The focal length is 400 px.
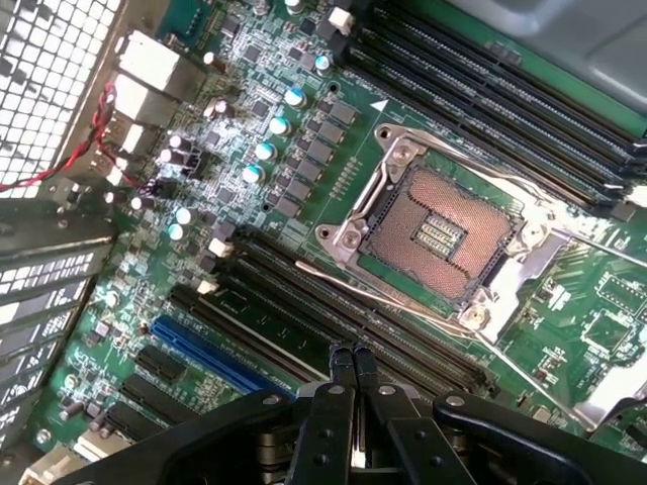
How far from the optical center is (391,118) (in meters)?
0.187

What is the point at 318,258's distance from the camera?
20.0 centimetres

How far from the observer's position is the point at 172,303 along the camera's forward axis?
20.4cm

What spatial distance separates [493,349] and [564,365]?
49 mm

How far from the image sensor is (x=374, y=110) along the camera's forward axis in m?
0.188

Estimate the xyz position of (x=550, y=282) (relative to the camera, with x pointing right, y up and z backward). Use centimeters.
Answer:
(10.8, -1.7, -18.7)

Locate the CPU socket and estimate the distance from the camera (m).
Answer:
[437,234], 0.190 m

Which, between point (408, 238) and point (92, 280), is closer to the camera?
point (408, 238)

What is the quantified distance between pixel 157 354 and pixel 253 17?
180 mm

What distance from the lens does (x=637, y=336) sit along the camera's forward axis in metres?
0.185

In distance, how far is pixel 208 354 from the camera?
20.6cm

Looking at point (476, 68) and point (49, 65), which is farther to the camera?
point (476, 68)

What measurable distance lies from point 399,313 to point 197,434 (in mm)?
131

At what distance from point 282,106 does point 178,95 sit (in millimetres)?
49

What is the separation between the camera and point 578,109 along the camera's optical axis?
174mm

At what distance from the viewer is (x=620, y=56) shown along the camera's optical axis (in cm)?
15.0

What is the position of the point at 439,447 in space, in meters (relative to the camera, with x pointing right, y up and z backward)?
(0.023, -0.040, -0.079)
